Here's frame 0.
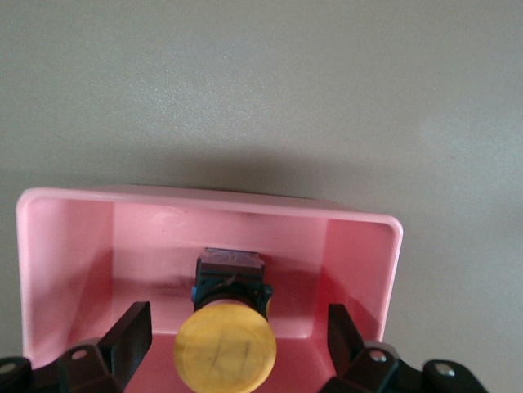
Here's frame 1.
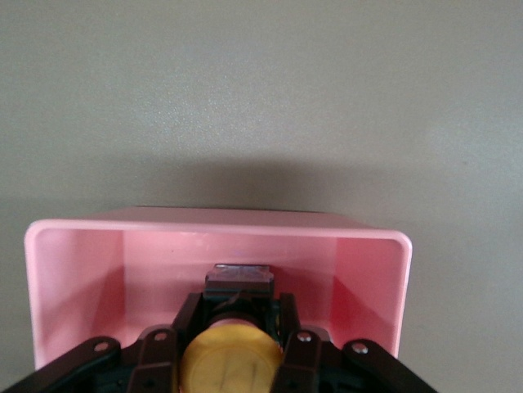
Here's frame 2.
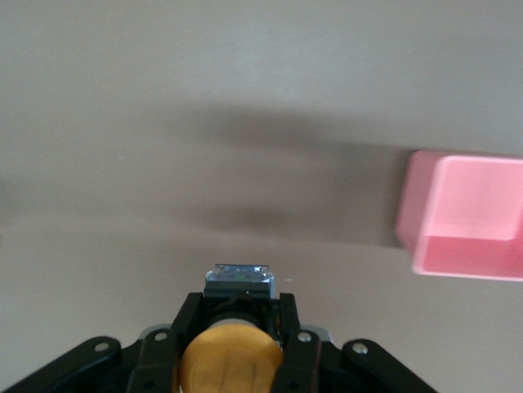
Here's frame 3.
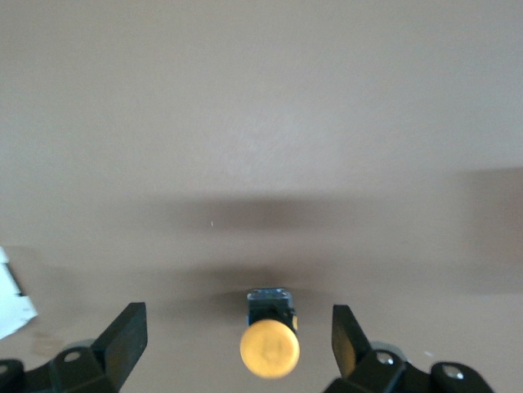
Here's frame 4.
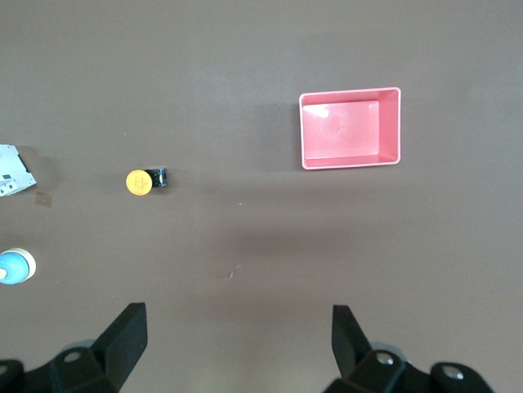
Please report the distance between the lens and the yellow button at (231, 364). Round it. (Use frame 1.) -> Approximately 11 centimeters.
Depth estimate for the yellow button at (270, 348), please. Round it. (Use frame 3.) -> I'd estimate 21 centimeters.
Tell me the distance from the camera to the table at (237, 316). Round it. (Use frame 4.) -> About 60 centimeters from the camera.
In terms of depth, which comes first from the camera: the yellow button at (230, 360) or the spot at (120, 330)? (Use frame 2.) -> The yellow button at (230, 360) is nearer the lens.
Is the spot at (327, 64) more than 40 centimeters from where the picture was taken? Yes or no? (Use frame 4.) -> yes
